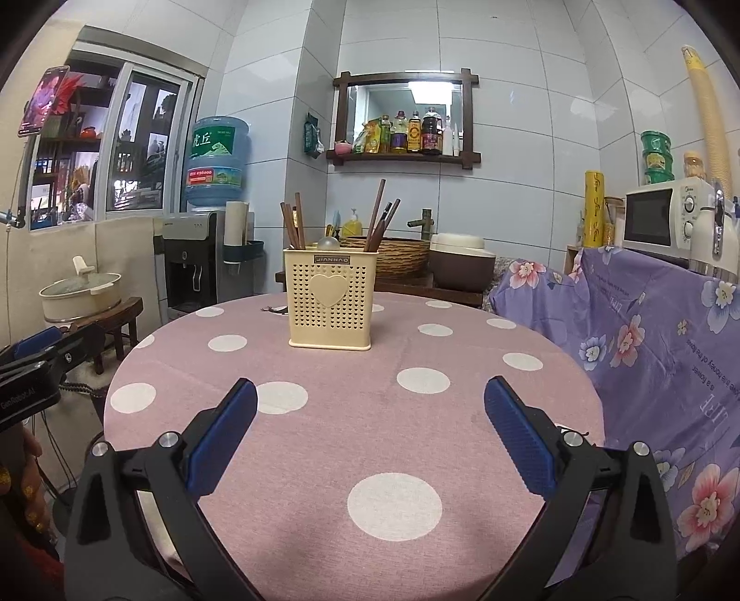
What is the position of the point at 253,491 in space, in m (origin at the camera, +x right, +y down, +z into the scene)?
(-0.091, 0.149, 0.169)

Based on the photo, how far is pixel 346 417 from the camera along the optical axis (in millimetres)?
278

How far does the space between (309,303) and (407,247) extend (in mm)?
650

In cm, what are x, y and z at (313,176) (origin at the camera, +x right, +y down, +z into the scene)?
(-27.9, -59.7, 128.9)

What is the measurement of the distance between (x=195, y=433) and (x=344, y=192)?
1.48 metres

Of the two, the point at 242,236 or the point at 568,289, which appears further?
the point at 242,236

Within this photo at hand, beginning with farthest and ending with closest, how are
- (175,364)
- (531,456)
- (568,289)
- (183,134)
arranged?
(183,134) → (568,289) → (175,364) → (531,456)

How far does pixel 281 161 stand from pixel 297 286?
88.3 cm

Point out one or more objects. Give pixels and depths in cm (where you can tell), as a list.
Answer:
- microwave (662,217)
- holder (329,301): 42.4 cm
- purple flowered cloth (648,333)
- basket (393,257): 100.6 cm

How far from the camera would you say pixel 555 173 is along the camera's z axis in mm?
1100

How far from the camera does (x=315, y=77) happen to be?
1079 mm

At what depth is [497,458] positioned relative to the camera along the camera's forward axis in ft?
0.70

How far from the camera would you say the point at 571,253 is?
1128 mm

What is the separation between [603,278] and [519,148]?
0.76 m

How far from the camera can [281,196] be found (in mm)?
1086

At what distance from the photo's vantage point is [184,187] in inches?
41.27

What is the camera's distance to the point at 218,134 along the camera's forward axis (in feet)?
2.83

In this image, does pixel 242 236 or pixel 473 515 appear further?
pixel 242 236
